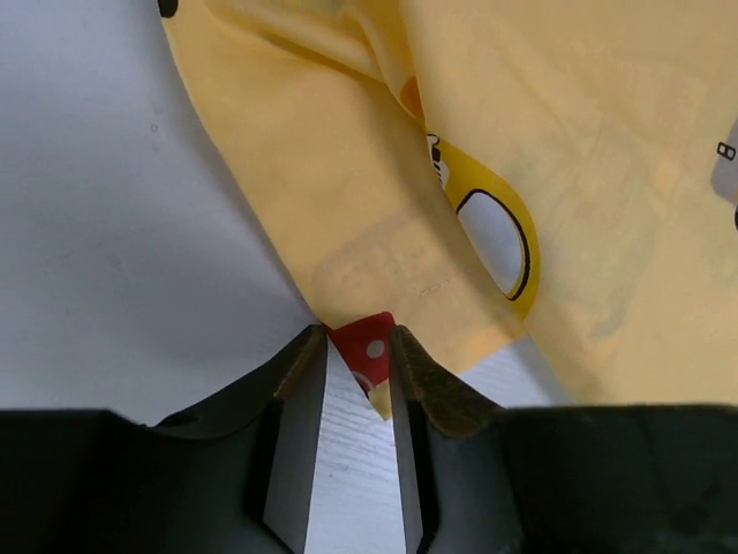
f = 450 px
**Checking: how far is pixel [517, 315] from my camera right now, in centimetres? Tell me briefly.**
Along the camera's viewing axis, pixel [517, 315] is 14.9 cm out.

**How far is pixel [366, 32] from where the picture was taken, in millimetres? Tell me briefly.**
From the viewpoint of this photo, pixel [366, 32] is 121 mm away.

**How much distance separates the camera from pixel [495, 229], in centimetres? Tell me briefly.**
The range from the camera to pixel [495, 229] is 13.1 cm.

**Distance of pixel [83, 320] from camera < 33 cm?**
yep

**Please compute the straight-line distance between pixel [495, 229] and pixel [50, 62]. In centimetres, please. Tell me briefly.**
As the crow flies, pixel [495, 229] to pixel [50, 62] is 12.7 cm.

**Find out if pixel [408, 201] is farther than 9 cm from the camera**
yep

